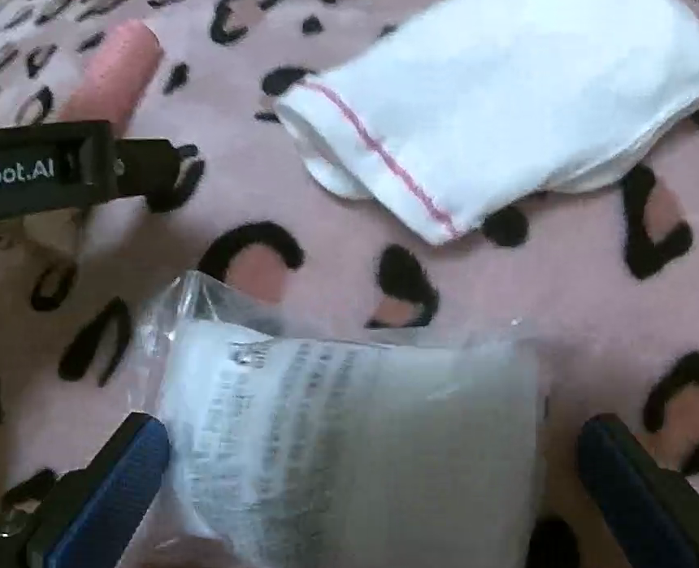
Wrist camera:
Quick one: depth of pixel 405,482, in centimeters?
8.3
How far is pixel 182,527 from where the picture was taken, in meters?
0.119
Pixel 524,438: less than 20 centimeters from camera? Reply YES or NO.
YES
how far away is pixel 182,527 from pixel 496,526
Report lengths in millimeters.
85
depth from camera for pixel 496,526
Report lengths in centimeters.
7.8
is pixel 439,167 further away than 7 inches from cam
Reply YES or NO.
NO
